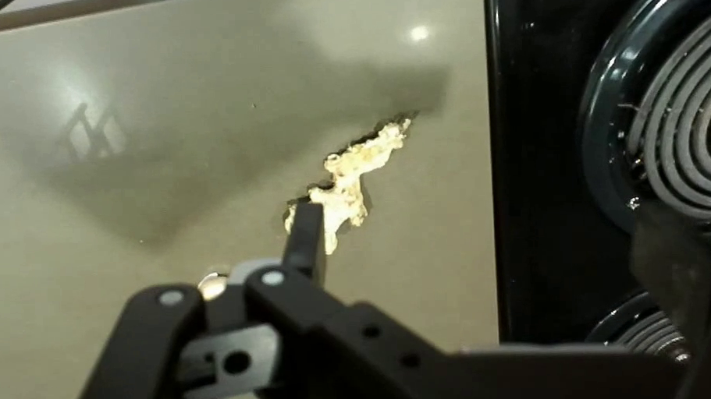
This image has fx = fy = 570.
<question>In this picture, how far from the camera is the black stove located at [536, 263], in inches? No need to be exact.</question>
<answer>17 inches</answer>
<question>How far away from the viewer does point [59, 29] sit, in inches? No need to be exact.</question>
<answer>12 inches</answer>
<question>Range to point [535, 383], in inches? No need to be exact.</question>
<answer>4 inches</answer>
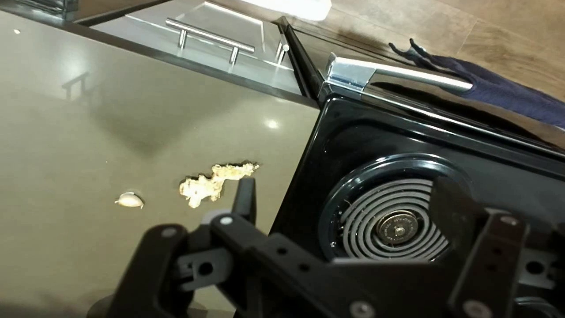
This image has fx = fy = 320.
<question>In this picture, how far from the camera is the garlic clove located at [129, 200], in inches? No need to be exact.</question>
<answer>17 inches</answer>
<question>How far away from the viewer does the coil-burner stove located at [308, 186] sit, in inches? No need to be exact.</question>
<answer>18 inches</answer>
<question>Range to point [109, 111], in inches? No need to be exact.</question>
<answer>15 inches</answer>
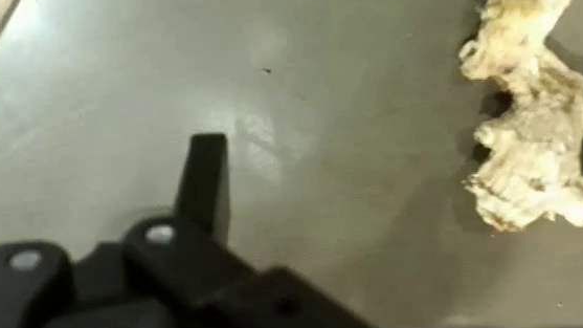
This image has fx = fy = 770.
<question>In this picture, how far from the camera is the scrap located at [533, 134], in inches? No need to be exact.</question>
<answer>9 inches</answer>
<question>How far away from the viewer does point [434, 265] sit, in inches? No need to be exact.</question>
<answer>11 inches</answer>
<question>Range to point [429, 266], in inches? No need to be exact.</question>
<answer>11 inches</answer>
